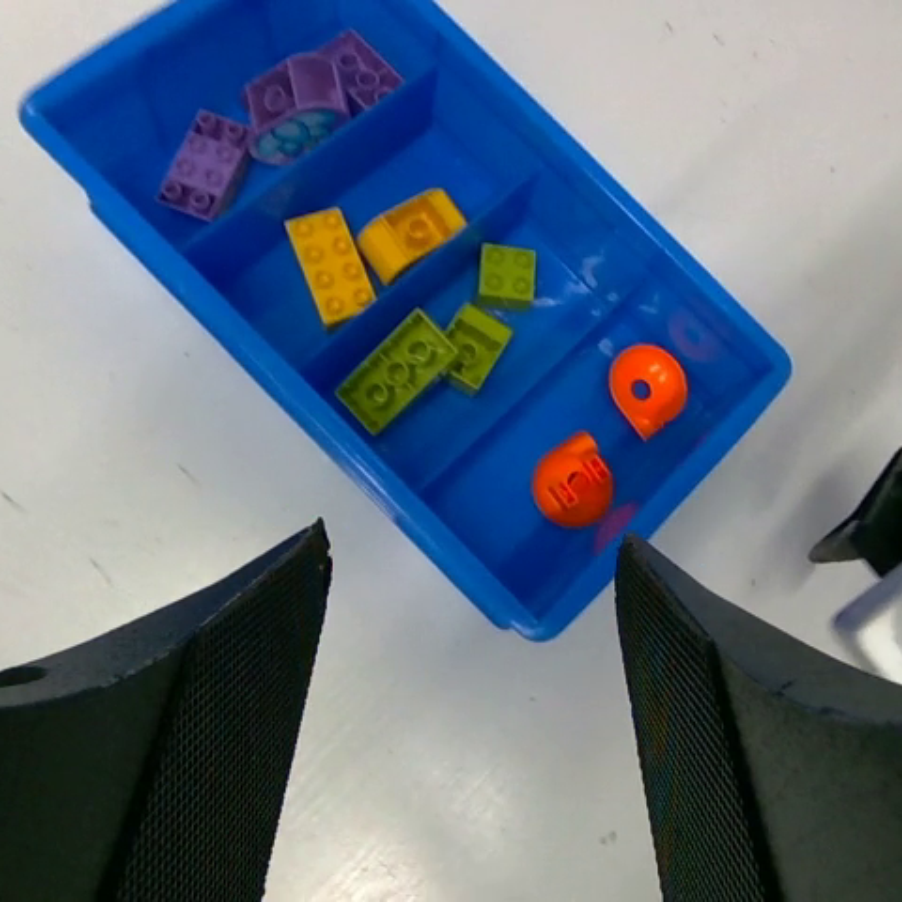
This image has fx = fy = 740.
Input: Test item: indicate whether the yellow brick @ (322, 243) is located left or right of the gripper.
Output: Left, as far as I can tell.
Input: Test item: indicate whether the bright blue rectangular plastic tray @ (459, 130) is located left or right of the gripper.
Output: Left, as far as I can tell.
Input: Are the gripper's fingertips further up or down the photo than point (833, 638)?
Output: In the photo, the gripper's fingertips appear further up.
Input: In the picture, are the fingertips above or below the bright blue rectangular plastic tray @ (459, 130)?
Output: In the picture, the fingertips are below the bright blue rectangular plastic tray @ (459, 130).
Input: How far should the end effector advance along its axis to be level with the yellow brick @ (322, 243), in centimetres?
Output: 26.8 centimetres or so.
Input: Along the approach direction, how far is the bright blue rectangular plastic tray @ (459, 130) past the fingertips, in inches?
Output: Around 13.5 inches to go.
